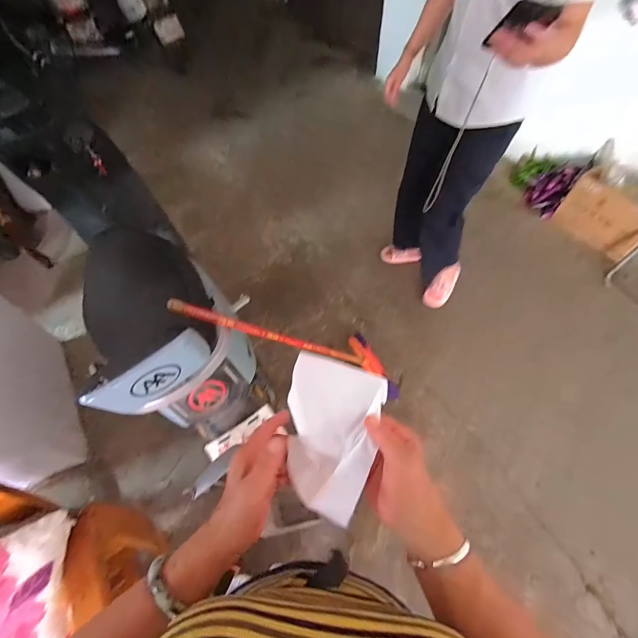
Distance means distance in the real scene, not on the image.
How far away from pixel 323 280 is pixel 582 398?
1.39 meters

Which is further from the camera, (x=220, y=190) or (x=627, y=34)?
(x=220, y=190)

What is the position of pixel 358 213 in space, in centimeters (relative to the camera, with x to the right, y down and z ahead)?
(24.0, -65.0, 205.6)

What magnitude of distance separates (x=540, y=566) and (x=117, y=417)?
162.1 centimetres

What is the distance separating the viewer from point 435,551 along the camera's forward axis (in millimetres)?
309

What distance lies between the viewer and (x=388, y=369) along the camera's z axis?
1.54 metres

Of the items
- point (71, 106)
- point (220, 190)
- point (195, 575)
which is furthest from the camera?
point (220, 190)

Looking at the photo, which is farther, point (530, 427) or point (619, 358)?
point (619, 358)

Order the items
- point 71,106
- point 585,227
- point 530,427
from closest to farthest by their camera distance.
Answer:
point 71,106
point 530,427
point 585,227

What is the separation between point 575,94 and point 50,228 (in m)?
2.94

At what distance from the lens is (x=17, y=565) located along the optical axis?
622mm

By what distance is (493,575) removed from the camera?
1150mm

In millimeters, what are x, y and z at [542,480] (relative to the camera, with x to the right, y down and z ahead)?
(888, 641, 1328)

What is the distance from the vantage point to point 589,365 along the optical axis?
163.9 cm

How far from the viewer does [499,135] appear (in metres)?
1.00

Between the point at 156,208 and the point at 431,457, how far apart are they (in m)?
1.59

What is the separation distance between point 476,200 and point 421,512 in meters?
2.34

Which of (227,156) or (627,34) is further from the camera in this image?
(227,156)

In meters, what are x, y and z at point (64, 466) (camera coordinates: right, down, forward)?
(-0.962, 0.557, 1.261)

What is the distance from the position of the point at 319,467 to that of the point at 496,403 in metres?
1.22

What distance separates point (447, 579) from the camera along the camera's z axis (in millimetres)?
312

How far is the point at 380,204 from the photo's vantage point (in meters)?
2.01

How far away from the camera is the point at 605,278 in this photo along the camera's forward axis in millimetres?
1646
